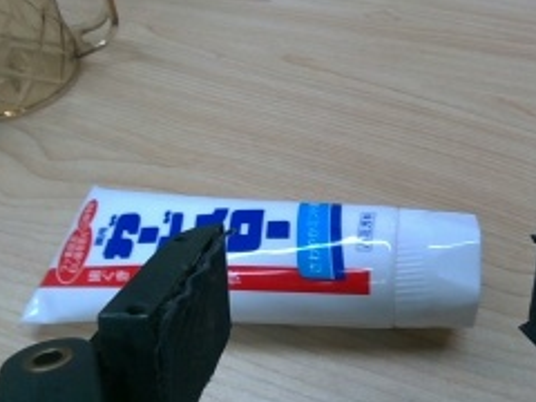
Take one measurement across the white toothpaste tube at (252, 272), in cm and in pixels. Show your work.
Real size ≈ 3.9 cm
Edges: (252, 322), (253, 201)
Size in the image = √((253 - 252)² + (322 - 201)²) = 121 px
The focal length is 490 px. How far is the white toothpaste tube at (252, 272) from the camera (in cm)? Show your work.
Distance = focal length · real size / size in the image = 490 · 3.9 / 121 = 15.8 cm
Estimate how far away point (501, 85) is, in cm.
24.6
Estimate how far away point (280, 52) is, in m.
0.27
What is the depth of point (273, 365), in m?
0.16
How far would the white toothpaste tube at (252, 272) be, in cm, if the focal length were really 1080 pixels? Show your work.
Distance = focal length · real size / size in the image = 1080 · 3.9 / 121 = 34.8 cm
